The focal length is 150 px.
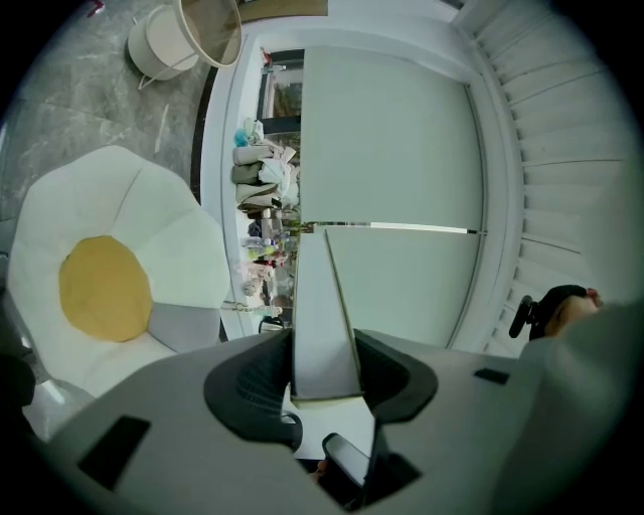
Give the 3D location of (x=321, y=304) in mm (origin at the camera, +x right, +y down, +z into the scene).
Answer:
(-1, 37, 115)

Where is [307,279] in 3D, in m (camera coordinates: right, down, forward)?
(-0.013, 0.020, 0.131)

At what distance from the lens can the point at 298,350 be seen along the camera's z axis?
9.1cm

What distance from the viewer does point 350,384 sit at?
75mm

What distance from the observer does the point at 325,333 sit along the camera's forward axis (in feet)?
0.327

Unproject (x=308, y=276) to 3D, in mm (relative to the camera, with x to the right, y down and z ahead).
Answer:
(-13, 18, 132)

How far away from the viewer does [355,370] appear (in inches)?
3.08

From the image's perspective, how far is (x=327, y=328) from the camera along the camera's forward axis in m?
0.102

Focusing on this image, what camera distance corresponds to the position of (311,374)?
81 millimetres

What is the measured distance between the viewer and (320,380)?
79 mm

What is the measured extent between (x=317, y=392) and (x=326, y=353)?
0.084 ft

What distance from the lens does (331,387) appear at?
0.248 ft

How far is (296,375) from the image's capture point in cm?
8.0
